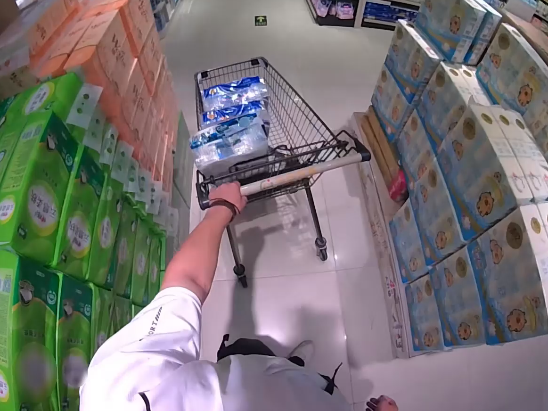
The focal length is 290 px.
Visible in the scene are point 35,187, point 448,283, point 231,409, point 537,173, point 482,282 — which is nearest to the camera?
point 231,409

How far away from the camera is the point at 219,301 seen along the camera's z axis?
1.526 metres

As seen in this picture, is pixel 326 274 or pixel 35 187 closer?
pixel 35 187

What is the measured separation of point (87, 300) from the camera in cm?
58.1

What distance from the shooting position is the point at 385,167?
62.57 inches

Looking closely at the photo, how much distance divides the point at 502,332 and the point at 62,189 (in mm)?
1255

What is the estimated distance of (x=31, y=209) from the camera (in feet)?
1.416

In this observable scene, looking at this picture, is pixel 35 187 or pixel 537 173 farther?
pixel 537 173

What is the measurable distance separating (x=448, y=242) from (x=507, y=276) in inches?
12.98

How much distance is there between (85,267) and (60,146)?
1.019 ft

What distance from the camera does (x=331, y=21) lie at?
2656 millimetres

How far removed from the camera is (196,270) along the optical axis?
45.4 centimetres

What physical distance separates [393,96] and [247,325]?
1.470 meters

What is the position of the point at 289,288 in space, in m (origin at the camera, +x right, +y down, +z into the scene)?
(0.084, 0.465, 1.586)

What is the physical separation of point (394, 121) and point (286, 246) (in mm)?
944

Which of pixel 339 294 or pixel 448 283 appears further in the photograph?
pixel 339 294

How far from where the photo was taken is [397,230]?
138.8cm

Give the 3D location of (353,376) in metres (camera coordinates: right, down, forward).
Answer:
(0.427, 0.928, 1.339)

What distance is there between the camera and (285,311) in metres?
1.519

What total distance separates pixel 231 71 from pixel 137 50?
0.507 m

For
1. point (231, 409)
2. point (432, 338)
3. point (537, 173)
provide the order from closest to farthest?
point (231, 409), point (537, 173), point (432, 338)

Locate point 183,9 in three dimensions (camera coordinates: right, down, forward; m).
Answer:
(-1.165, -2.499, 2.955)

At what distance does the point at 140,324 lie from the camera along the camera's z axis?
302mm
